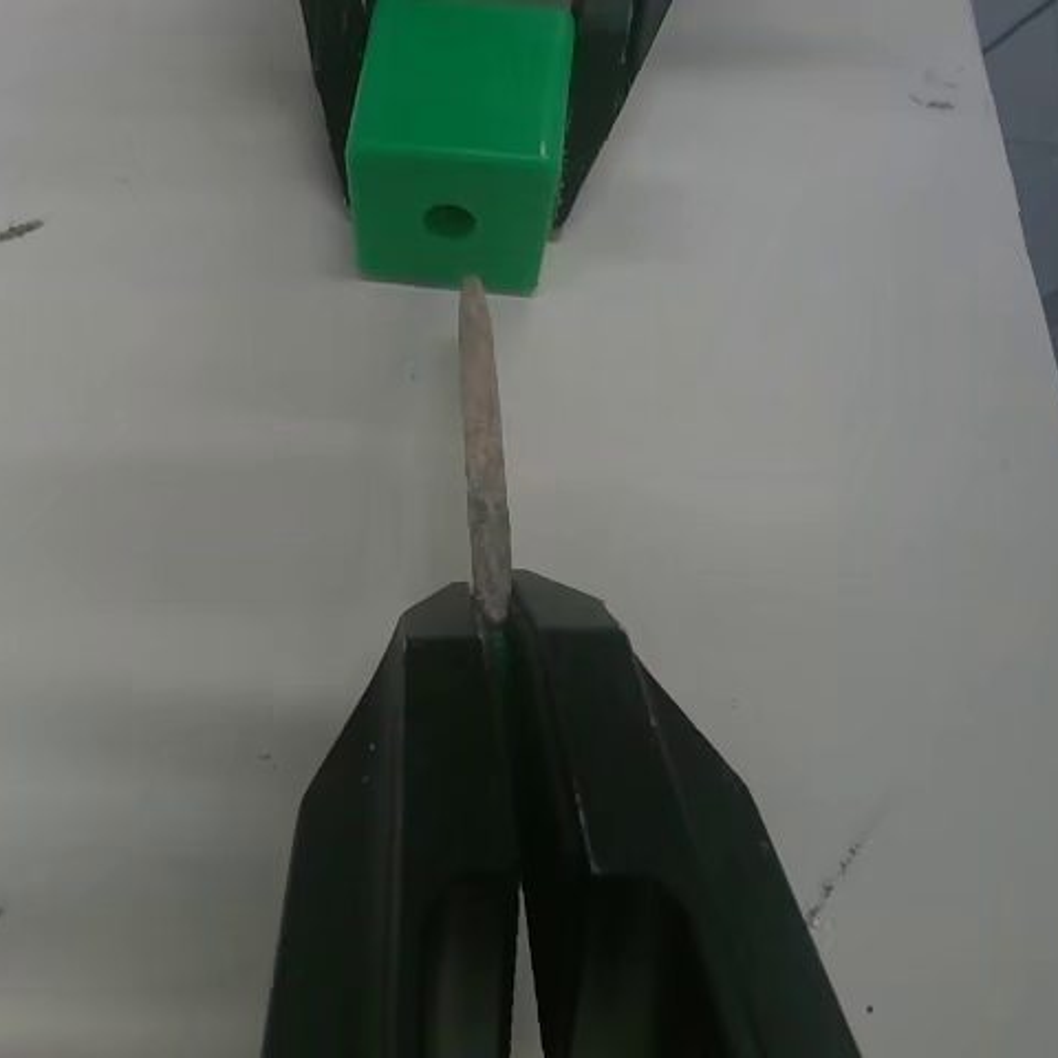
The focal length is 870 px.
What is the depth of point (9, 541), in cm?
11.9
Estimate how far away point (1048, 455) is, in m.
0.12
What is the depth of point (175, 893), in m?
0.10
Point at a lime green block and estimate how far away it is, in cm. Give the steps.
Pixel: (461, 100)
Edge pixels: (351, 131), (561, 152)
Size in pixels = √((561 - 351)² + (152 - 131)²) = 211 px
Actual size ≈ 2.7 cm
Distance from the camera = focal length · actual size / size in pixels = 870 · 2.7 / 211 = 11.1 cm
